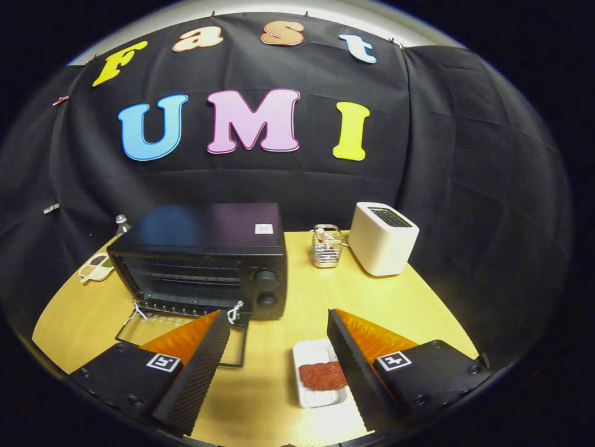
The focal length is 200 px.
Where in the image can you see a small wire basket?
(326,247)

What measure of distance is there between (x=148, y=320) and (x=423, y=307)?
2.072 feet

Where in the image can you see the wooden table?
[272,385]

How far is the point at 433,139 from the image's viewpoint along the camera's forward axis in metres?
0.825

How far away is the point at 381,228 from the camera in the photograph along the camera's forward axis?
0.471 m

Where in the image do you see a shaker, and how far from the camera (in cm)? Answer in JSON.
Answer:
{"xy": [122, 225], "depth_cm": 38.9}

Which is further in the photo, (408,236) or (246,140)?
(246,140)

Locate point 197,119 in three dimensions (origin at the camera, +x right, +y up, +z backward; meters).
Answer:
(-0.383, 0.483, -0.636)

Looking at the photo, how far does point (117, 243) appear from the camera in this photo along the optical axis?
0.848 ft

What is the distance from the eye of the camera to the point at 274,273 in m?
0.296

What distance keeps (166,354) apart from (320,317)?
36.4 cm

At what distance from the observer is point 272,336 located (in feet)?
1.058

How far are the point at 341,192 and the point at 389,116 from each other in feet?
1.729

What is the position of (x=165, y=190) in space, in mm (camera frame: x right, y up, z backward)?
(-549, 165, -713)

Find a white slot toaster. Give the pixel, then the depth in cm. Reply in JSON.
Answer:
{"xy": [383, 238], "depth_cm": 46.5}

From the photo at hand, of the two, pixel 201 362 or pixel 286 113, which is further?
pixel 286 113

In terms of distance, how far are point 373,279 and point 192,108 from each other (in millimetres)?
940

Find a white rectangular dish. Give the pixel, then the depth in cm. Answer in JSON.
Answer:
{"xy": [317, 372], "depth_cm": 22.2}

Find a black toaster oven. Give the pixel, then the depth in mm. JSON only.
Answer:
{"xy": [204, 257], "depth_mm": 267}

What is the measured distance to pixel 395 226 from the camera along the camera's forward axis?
479 millimetres

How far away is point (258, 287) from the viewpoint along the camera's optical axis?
0.297 metres

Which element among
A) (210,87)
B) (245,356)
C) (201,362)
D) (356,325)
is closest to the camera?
(201,362)

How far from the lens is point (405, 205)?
0.997 metres
